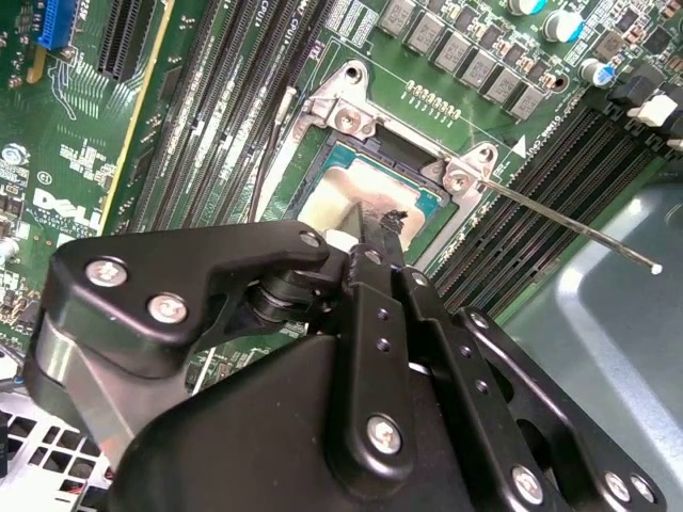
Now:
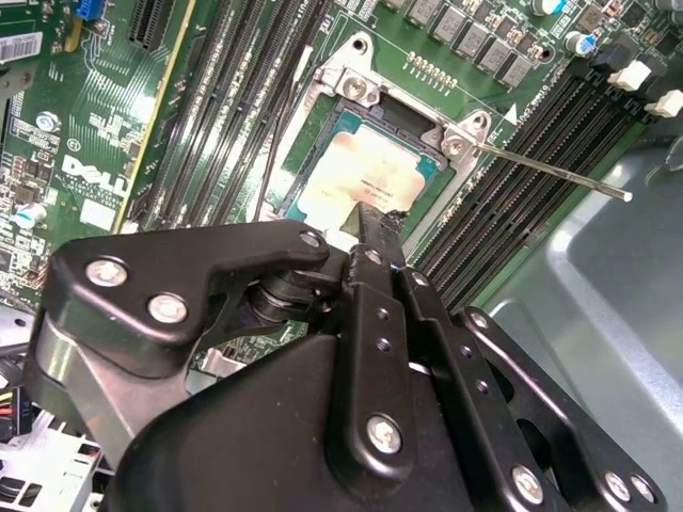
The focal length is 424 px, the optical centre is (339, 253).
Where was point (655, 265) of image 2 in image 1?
[678, 317]
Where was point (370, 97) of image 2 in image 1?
[365, 129]
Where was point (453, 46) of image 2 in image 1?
[456, 74]
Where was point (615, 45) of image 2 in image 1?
[637, 77]
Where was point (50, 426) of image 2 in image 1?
[31, 460]
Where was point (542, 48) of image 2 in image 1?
[555, 76]
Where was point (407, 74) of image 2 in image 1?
[405, 104]
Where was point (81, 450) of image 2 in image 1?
[63, 487]
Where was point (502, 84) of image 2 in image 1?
[510, 115]
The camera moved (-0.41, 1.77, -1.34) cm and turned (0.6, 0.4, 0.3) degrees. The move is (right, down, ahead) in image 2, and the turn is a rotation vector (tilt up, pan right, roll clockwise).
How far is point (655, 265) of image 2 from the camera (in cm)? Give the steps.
Same point in image 1: (678, 317)
Lens distortion: small
Corrected for the turn = (678, 317) rotated by (-0.6, -0.4, -0.3) degrees = (674, 319)
Shift in y = 319 − 265 = 54 px
Pixels from centre = 319 − 253 = 66 px
Depth = (focal length × move down − pixels from centre × move ahead) ÷ shift = (424 × 1.77 − 66 × (-1.34)) ÷ 54 = (750.48 − (-88.44)) ÷ 54 = 838.92 ÷ 54 = 15.5 cm
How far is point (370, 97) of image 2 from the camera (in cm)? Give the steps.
Same point in image 1: (365, 129)
Lens distortion: small
Corrected for the turn = (365, 129) rotated by (-0.6, -0.4, -0.3) degrees = (361, 134)
Shift in y = 134 − 97 = 37 px
Pixels from centre = 134 − 253 = -119 px
Depth = (focal length × move down − pixels from centre × move ahead) ÷ shift = (424 × 1.77 − (-119) × (-1.34)) ÷ 37 = (750.48 − 159.46) ÷ 37 = 591.02 ÷ 37 = 16.0 cm
